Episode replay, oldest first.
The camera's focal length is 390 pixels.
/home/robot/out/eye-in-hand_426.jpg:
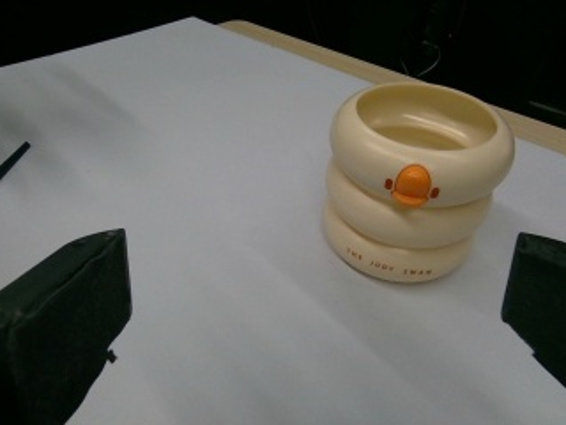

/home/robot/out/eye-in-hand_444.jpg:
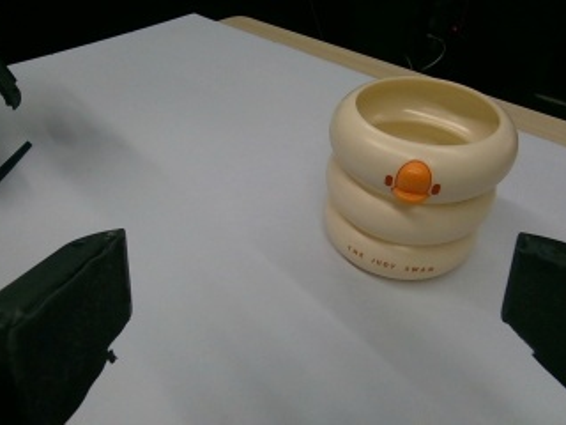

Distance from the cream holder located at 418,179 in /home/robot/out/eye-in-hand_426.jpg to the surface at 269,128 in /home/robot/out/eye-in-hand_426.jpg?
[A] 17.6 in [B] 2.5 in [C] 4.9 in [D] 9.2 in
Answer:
[D]
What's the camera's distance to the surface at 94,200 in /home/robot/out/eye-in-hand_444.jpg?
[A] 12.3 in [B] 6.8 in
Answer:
[A]
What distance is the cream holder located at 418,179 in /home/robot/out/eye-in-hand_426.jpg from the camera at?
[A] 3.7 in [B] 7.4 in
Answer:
[B]
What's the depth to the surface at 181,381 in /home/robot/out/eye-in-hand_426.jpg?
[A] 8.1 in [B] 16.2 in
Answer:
[A]
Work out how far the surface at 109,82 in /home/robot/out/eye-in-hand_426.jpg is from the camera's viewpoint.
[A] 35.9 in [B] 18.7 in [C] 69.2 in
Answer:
[B]
